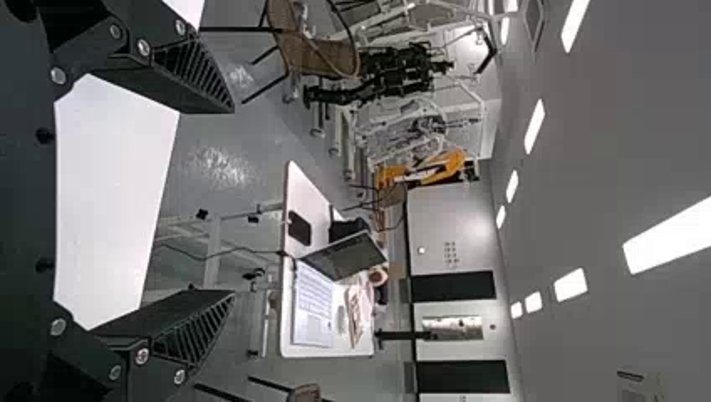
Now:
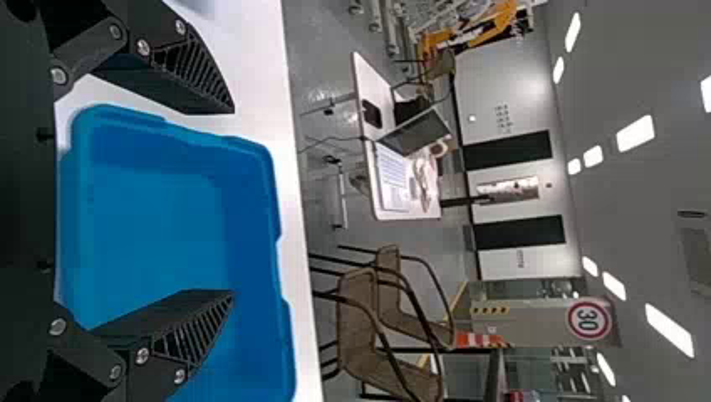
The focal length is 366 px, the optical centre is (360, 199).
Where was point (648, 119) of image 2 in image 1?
[580, 273]
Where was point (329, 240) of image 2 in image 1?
[240, 369]
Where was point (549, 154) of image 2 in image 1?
[492, 295]
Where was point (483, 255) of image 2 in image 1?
[425, 398]
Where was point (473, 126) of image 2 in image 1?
[422, 258]
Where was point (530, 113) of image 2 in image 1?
[476, 252]
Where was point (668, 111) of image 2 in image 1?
[597, 268]
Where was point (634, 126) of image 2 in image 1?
[569, 278]
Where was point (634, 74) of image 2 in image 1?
[566, 229]
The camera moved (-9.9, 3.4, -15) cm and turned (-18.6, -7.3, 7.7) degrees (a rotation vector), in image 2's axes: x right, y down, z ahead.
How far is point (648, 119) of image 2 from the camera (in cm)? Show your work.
In image 1: (580, 273)
Lens distortion: small
With the camera's turn undone = (580, 273) rotated by (18.6, 7.3, -7.7) degrees = (650, 118)
Disparity in x = 650 - 648 = 2 px, too small to triangulate
Depth by eye ≈ 386.1 cm
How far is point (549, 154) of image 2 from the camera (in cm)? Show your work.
In image 1: (492, 295)
Lens distortion: small
With the camera's turn undone = (492, 295) rotated by (18.6, 7.3, -7.7) degrees = (548, 154)
Disparity in x = 548 - 549 = -1 px, too small to triangulate
Depth by eye ≈ 641.0 cm
